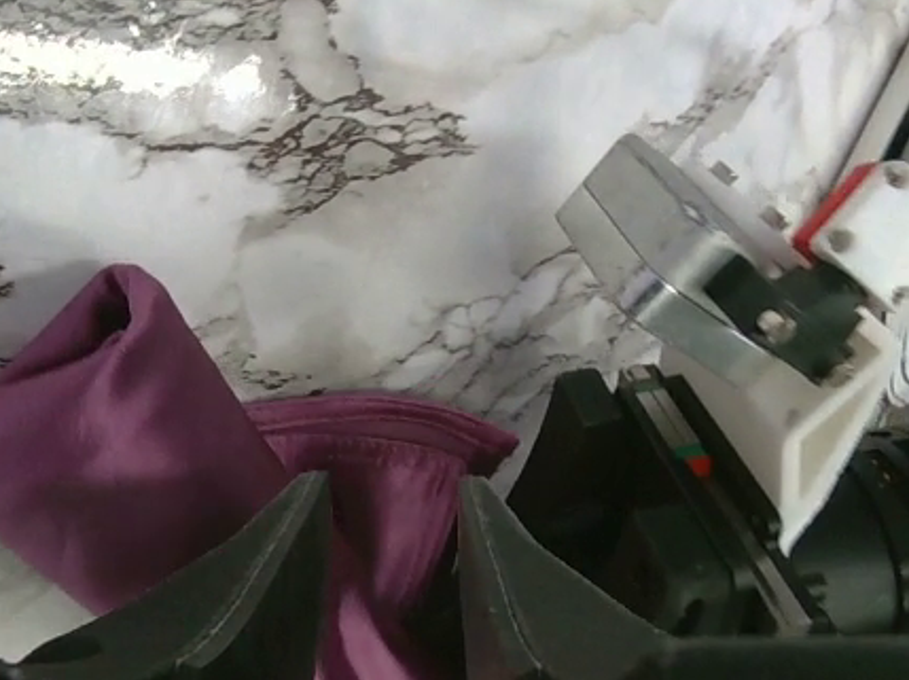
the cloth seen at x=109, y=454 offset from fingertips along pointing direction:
0.8 cm
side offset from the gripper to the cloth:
Left 5.2 cm
